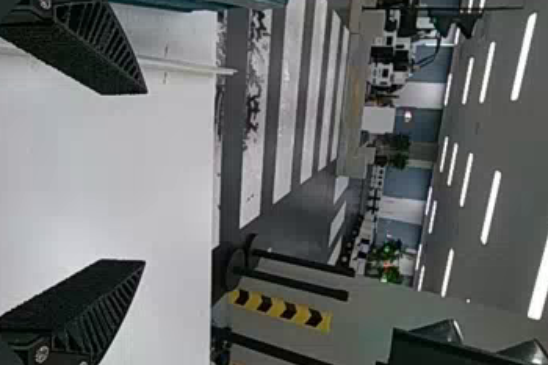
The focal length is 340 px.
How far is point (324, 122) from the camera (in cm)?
501.5
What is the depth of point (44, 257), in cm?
34.6
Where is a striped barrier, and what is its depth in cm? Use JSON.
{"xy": [295, 314], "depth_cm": 245.6}
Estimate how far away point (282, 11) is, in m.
2.873
